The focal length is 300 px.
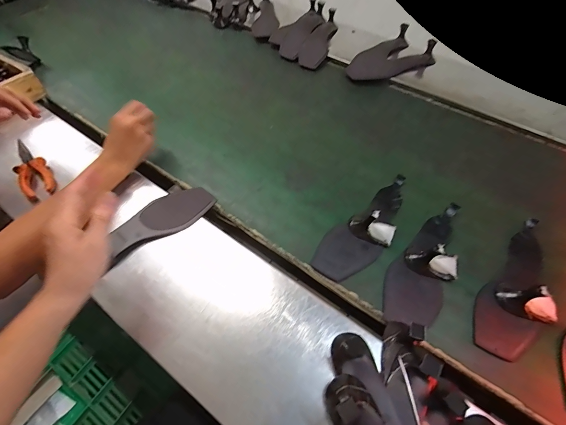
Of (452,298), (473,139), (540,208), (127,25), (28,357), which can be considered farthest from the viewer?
(127,25)

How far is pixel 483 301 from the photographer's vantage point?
0.456 metres

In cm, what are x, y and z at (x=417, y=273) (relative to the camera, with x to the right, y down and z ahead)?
(21.4, 9.7, 47.9)

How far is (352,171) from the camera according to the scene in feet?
1.990

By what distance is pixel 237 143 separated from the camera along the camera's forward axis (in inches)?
25.85

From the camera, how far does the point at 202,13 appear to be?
3.351 feet

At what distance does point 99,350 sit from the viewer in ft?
1.969

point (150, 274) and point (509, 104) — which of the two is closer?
point (150, 274)

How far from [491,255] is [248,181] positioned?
445mm

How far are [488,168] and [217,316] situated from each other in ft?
1.943

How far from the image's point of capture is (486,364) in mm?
409

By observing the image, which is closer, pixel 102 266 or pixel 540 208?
pixel 102 266

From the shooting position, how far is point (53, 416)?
1.799 ft

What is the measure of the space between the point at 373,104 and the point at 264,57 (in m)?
0.344

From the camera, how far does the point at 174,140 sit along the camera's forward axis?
0.662 m

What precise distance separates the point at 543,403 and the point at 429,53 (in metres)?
0.800

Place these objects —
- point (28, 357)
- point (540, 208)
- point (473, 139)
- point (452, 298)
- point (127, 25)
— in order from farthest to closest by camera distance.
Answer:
point (127, 25), point (473, 139), point (540, 208), point (452, 298), point (28, 357)

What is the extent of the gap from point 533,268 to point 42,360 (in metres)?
0.680

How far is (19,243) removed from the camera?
0.419m

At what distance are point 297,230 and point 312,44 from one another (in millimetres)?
597

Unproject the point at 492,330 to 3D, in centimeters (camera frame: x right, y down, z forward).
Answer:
(29.9, 16.9, 42.8)

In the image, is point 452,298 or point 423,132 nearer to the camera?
point 452,298

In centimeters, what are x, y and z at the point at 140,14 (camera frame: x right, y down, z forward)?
(-49.7, -68.9, 104.4)
